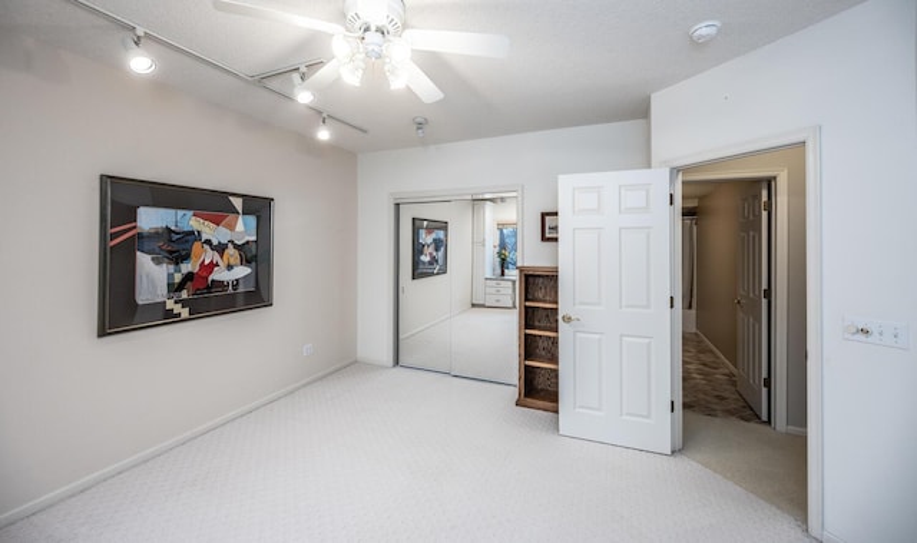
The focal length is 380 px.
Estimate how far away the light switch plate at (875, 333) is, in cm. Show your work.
Endpoints: (842, 328), (908, 336)
True size ≈ 29.9 cm
Apparent size = √((908 - 842)² + (336 - 328)²) = 66 px
Depth = focal length × true size / apparent size = 380 × 29.9 / 66 = 172.2 cm
